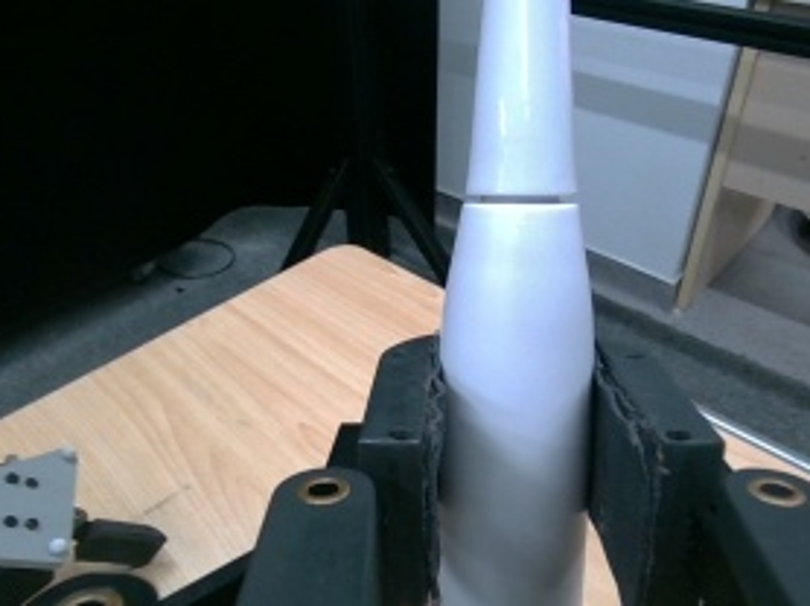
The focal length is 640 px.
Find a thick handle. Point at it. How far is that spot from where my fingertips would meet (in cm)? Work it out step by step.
Where the fingertips would meet: at (506, 386), depth ≈ 11.2 cm
Thick handle: at (517, 482), depth ≈ 9.1 cm
Forward = object depth − fingertip depth = 9.1 − 11.2 = -2.1 cm
Right of the fingertips ≈ 0.0 cm
Down from the fingertips ≈ 1.3 cm
Total distance = √(forward² + right² + down²) = √((-2.1)² + 0.0² + 1.3²) = 2.5 cm
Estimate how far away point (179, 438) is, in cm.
42.3
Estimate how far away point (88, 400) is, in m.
0.449
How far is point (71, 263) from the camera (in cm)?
138.9
